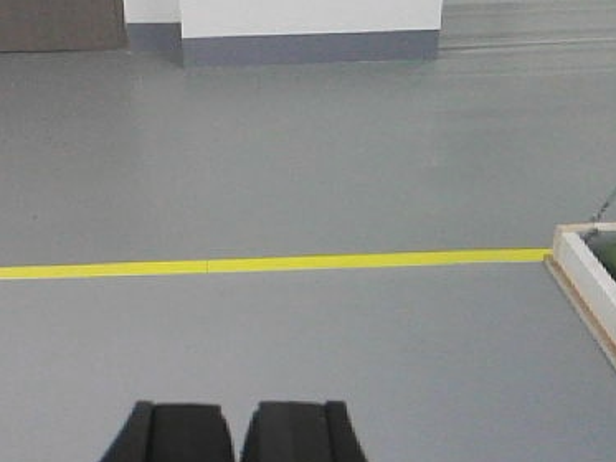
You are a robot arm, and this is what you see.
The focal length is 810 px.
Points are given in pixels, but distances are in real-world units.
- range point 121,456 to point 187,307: 1.6 m.
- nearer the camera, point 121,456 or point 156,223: Point 121,456.
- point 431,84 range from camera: 2.9 m.
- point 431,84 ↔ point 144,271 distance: 1.4 m.
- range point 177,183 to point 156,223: 0.2 m.
